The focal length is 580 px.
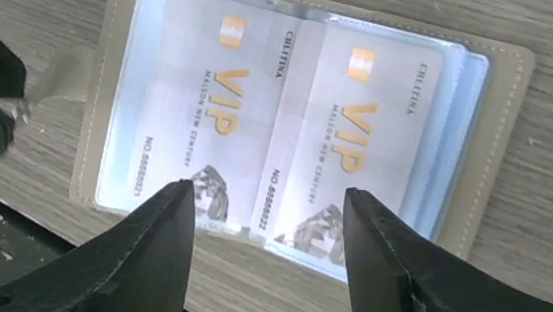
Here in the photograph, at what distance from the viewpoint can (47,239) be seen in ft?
0.966

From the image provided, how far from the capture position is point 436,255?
98 millimetres

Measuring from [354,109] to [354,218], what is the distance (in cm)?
8.4

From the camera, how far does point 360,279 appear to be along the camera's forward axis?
0.120 meters

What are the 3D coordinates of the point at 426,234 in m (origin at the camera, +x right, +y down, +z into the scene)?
(0.053, 0.028, 0.207)

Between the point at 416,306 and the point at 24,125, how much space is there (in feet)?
0.863

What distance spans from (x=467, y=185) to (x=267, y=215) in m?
0.076

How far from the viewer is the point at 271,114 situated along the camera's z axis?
0.224 m

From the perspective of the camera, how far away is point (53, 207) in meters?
0.290

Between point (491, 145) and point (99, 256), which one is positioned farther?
point (491, 145)

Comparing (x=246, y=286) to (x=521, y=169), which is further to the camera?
(x=246, y=286)

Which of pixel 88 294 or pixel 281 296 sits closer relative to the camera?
pixel 88 294

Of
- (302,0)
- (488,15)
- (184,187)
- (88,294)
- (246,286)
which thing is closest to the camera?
(88,294)

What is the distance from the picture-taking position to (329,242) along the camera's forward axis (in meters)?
0.219

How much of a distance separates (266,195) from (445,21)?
0.307 ft

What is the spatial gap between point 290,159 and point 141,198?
2.62 inches

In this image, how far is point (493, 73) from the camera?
0.198m

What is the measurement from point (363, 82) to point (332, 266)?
0.230 ft

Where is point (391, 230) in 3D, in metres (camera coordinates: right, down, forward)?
(0.022, 0.014, 0.110)

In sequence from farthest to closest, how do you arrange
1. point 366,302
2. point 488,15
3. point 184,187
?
point 488,15 → point 184,187 → point 366,302

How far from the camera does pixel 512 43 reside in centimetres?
19.5

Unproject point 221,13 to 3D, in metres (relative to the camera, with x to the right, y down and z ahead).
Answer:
(-0.022, -0.056, 0.225)

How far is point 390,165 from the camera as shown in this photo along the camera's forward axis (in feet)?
0.677
